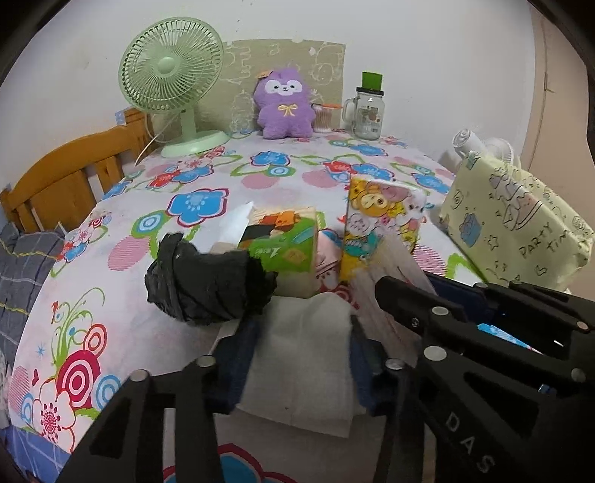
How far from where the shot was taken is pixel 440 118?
640 mm

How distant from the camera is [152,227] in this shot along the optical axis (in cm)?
22.6

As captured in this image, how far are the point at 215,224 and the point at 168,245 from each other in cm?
11.1

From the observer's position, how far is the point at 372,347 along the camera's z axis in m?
0.083

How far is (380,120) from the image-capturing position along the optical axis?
0.503 m

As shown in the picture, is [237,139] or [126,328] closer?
[126,328]

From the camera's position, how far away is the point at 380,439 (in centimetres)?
8.2

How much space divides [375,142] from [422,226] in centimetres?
36.8

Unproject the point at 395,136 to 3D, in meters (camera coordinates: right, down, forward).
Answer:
(0.327, -0.360, 0.676)

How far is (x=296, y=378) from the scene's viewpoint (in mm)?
97

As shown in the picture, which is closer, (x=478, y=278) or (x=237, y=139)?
(x=478, y=278)

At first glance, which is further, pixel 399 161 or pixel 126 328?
pixel 399 161

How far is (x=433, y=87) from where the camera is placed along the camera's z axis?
22.22 inches

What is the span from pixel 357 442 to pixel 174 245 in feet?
0.489

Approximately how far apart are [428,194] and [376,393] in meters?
0.318

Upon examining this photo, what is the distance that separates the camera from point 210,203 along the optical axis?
26.1 centimetres

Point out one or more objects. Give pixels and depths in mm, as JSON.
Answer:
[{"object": "white cloth", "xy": [307, 357], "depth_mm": 103}]

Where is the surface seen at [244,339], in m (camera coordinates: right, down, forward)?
(-0.023, 0.041, 0.090)
